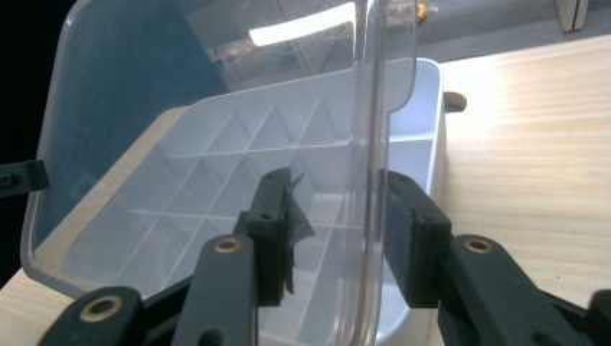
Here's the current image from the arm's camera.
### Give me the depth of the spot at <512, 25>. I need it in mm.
1384 millimeters.

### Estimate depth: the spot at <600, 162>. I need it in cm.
22.8 centimeters.

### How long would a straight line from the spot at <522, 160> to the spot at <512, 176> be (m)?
0.018 meters.

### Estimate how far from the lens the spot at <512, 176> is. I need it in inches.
9.7 inches.

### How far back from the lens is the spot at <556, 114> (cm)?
26.8 centimeters.

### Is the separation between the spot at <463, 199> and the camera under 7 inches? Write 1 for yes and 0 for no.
0

